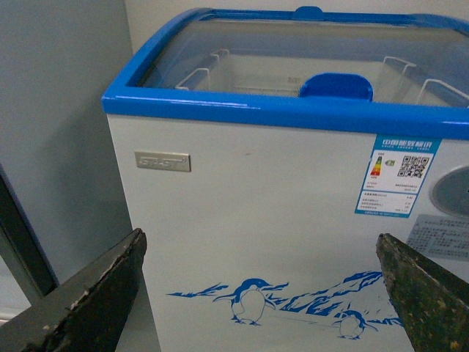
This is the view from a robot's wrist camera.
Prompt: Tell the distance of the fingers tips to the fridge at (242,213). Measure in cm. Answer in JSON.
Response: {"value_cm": 28.4}

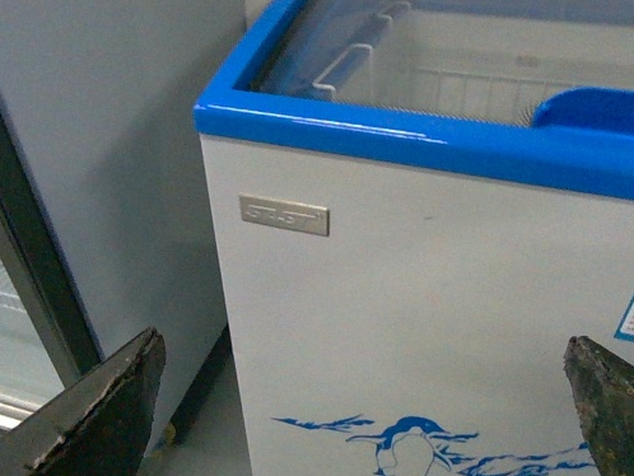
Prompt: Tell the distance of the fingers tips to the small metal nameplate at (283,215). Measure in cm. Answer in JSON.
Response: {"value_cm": 28.4}

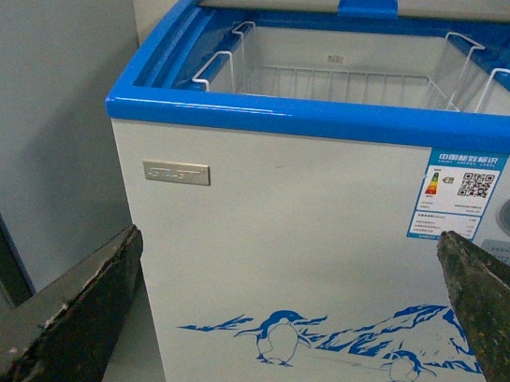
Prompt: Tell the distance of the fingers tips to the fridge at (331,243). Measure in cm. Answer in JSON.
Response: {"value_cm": 31.5}

